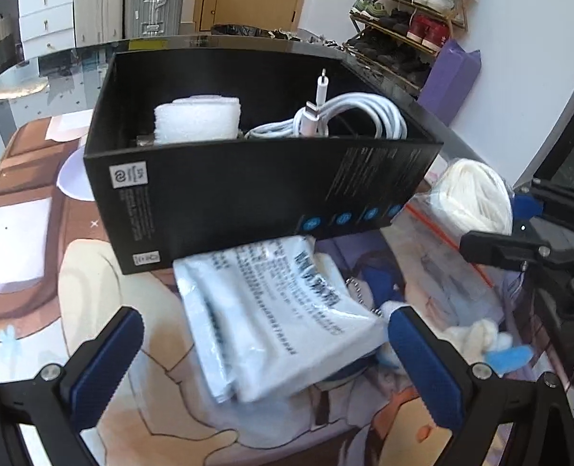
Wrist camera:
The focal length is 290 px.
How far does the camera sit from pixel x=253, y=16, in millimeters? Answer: Roughly 1935 mm
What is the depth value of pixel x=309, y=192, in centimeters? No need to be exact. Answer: Roughly 14 cm
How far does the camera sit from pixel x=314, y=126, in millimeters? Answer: Roughly 159 mm
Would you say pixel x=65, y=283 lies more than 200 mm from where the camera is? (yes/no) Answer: No
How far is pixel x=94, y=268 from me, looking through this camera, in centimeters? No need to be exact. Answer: Roughly 13 cm
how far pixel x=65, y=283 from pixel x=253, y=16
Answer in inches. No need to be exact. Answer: Roughly 101 in
